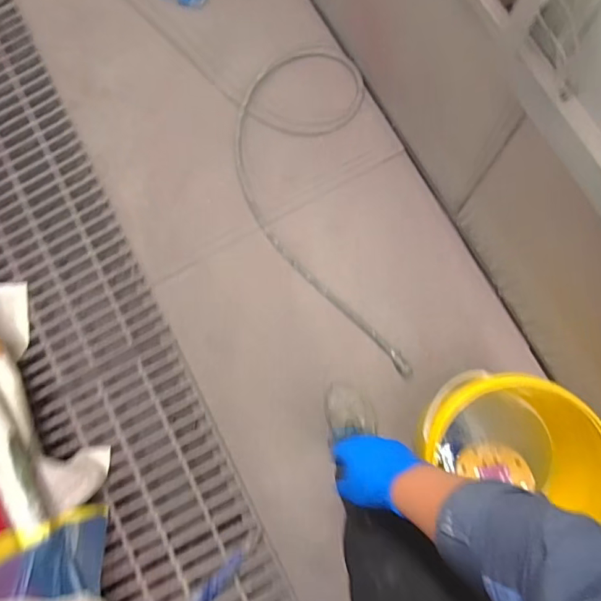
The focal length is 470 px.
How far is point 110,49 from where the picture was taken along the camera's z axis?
132.6 centimetres

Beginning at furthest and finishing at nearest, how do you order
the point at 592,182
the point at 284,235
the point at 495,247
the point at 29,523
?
1. the point at 284,235
2. the point at 495,247
3. the point at 29,523
4. the point at 592,182

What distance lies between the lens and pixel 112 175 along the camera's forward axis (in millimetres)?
1283

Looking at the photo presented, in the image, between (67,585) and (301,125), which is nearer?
(67,585)

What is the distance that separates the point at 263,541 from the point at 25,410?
24.71 inches

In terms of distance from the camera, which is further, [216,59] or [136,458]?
[216,59]

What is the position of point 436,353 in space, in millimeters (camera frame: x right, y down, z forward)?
(329, 127, 1139)

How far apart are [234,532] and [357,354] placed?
1.708ft

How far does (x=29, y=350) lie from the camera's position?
123.9cm

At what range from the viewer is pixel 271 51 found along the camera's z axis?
1.28 meters

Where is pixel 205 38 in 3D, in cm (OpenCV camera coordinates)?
(-26.4, -72.9, 131.6)

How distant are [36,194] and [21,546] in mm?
894

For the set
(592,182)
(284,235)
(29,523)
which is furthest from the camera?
(284,235)

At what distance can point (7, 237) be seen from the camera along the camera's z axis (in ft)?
4.25

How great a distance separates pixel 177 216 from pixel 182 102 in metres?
0.33

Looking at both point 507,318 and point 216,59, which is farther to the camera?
point 216,59

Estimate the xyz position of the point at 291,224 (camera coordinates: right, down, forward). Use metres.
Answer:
(-0.023, -0.198, 1.235)

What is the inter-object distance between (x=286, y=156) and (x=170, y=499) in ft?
3.03

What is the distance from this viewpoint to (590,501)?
0.80 metres

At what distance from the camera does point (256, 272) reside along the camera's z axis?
1200 millimetres

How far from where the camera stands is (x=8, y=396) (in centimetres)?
101.9

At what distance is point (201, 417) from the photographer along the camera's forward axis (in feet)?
3.87

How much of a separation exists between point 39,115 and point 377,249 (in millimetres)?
1037
